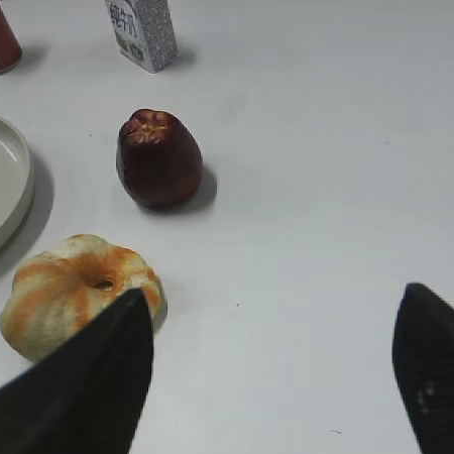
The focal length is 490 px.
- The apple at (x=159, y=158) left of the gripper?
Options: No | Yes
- Yes
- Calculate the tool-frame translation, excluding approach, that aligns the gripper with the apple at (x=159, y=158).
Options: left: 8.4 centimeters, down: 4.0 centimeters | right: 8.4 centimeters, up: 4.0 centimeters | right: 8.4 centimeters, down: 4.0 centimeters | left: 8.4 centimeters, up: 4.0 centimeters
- left: 8.4 centimeters, down: 4.0 centimeters
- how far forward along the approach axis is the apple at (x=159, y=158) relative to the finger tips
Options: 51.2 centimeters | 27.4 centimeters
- 27.4 centimeters
